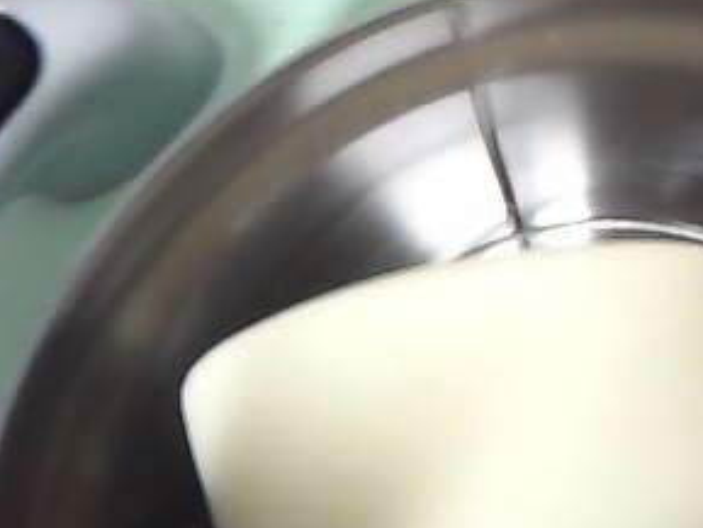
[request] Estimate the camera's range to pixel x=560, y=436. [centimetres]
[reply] 10.5 cm
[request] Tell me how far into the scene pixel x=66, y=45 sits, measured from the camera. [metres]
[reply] 0.165 m
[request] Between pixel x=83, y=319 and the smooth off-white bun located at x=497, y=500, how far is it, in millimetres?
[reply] 58 mm
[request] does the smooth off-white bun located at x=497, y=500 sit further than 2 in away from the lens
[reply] Yes
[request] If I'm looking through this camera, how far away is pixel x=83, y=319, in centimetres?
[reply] 13.7 cm
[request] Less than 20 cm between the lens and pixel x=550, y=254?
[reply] Yes
